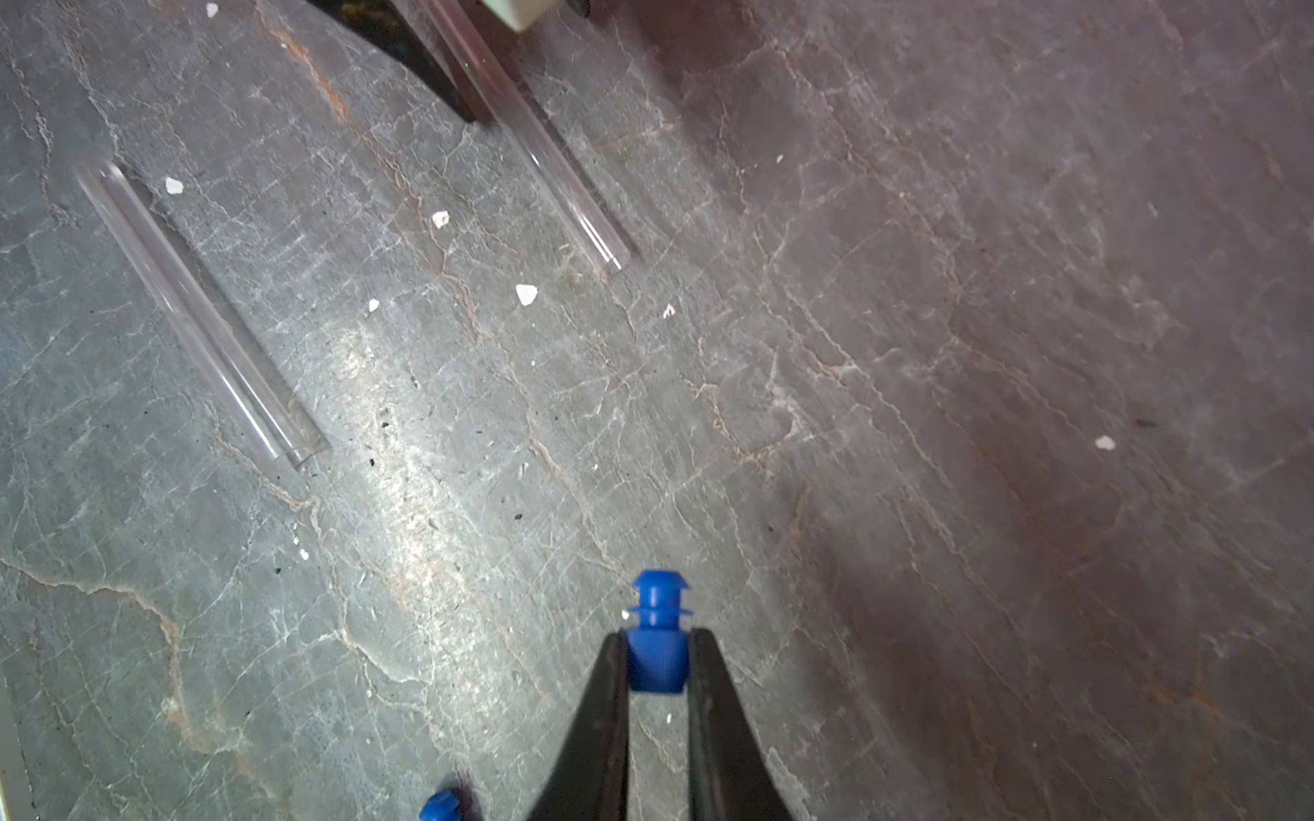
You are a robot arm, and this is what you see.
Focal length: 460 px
[INFO] farther from camera (the blue stopper at (x=659, y=642) vs the test tube at (x=285, y=437)): The test tube.
[INFO] required jaw opening for the blue stopper at (x=659, y=642): 0.4 inches.
